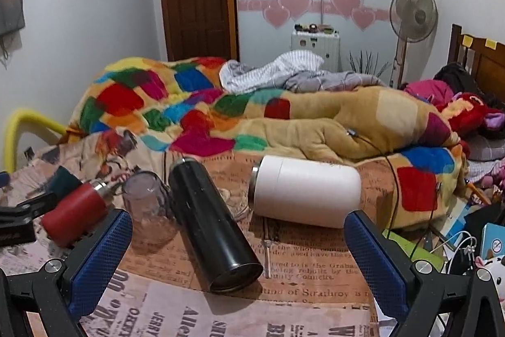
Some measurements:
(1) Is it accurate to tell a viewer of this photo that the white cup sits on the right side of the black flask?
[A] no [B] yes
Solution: B
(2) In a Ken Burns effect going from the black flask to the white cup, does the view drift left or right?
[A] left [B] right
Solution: B
